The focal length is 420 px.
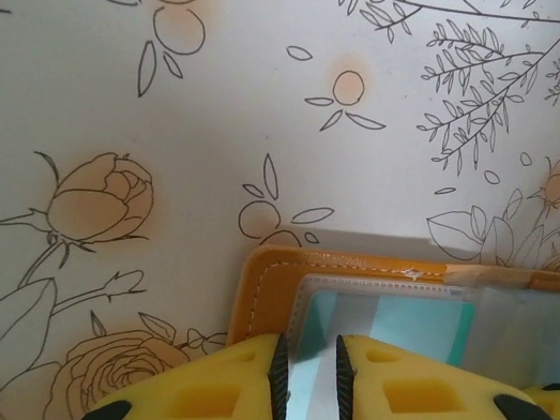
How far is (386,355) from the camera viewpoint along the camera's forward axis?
79 millimetres

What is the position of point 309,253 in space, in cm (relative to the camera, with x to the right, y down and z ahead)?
(0.7, 1.0, 9.7)

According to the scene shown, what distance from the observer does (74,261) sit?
81 millimetres

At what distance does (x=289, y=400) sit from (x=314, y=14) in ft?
0.291

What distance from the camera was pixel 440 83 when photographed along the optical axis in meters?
0.106

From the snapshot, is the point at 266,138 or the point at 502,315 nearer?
the point at 266,138

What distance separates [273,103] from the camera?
0.294 ft

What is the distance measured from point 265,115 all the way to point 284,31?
18 mm

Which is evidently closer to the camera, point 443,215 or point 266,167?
point 266,167

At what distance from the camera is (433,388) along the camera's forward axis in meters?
0.069

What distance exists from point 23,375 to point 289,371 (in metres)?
0.054

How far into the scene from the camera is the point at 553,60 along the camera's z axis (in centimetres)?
12.2

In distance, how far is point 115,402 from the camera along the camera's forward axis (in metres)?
0.066

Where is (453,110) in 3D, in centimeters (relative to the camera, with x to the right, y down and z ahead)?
(4.7, -2.7, 11.0)

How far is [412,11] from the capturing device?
9.9 centimetres

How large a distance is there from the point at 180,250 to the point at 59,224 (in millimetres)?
23

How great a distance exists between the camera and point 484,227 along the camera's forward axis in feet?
0.409

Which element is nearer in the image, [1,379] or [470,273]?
[1,379]

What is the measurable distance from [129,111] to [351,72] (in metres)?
0.050

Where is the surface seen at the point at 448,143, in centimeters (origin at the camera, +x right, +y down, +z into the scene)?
(4.6, -1.8, 11.2)
